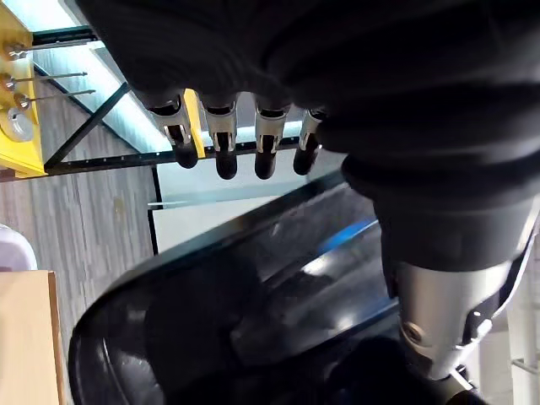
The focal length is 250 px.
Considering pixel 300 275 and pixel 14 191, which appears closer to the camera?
pixel 300 275

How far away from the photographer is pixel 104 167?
832mm

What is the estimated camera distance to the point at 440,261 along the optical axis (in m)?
0.065

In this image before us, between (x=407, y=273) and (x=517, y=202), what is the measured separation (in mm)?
33

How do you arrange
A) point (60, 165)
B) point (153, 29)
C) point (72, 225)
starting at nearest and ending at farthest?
point (153, 29), point (60, 165), point (72, 225)

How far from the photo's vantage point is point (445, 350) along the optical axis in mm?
87

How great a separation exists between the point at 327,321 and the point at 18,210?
1178 mm

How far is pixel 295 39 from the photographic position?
0.169ft

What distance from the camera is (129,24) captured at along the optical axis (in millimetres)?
60

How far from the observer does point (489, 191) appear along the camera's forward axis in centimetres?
5.1

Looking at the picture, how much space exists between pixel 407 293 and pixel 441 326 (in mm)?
15

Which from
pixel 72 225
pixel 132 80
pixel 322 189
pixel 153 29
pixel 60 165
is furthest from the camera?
pixel 72 225

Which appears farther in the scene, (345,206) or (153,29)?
(345,206)

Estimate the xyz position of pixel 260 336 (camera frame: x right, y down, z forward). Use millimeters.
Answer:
(-9, 68, 140)

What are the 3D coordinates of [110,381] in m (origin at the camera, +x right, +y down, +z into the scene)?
(-0.071, 0.072, 0.108)

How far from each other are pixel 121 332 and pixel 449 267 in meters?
0.118

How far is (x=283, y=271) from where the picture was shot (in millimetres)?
132

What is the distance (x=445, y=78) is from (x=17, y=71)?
3.461 feet

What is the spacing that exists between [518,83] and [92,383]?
158mm

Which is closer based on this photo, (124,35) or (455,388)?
(124,35)

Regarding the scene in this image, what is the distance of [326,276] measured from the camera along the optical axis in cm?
14.4

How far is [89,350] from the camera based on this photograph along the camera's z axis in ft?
0.320

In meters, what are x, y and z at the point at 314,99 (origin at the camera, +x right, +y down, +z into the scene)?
(0.009, -0.027, 0.062)
